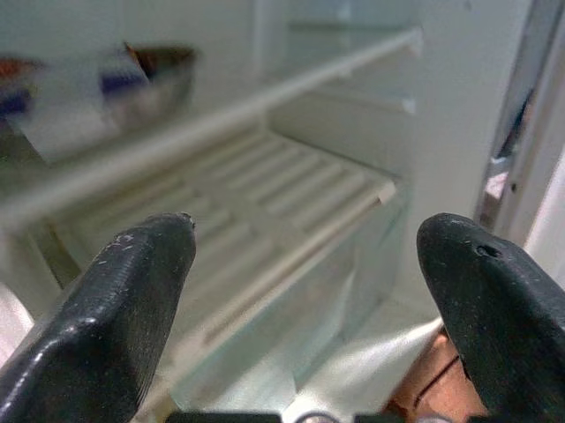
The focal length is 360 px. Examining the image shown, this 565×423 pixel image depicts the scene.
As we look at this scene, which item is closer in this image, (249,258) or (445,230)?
(445,230)

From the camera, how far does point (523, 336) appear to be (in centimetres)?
6.1

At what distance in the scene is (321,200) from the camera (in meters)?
0.413

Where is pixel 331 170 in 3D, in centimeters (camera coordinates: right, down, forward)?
(5.6, -5.3, 45.6)

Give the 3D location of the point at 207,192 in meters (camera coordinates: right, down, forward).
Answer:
(-0.098, -0.024, 0.443)

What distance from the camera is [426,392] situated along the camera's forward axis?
54.3 centimetres

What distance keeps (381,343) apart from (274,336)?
235 mm

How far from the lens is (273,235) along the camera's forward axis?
37.3 centimetres

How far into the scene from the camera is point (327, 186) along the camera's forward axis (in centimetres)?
43.1

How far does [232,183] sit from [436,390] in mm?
435

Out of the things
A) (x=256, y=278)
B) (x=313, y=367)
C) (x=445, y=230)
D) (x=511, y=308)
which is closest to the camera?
(x=511, y=308)

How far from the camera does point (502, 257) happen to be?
0.071 metres

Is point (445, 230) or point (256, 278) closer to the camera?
point (445, 230)

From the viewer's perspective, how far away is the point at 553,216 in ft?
1.227

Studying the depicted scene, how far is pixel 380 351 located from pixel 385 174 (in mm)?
272

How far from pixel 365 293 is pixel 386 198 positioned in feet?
0.545

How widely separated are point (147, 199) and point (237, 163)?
0.414ft

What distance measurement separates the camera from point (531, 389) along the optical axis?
2.37 inches

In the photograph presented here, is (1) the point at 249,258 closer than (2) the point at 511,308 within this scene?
No

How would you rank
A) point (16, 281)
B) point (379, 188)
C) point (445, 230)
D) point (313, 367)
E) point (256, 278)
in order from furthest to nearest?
point (313, 367) > point (379, 188) > point (256, 278) > point (16, 281) > point (445, 230)

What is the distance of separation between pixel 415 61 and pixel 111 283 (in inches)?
16.01

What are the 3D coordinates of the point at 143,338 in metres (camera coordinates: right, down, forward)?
(-0.028, 0.025, 0.070)

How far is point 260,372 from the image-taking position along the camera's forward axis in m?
0.399
